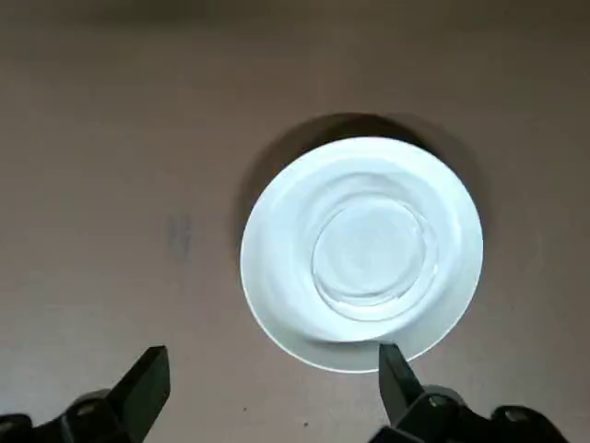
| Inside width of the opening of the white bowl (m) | 0.174 |
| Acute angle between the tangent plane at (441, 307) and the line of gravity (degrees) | 44 |
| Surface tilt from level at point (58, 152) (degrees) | 0 |
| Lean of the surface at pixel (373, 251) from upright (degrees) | 89 |
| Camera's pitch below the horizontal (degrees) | 78 |
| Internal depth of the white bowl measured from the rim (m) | 0.016 |
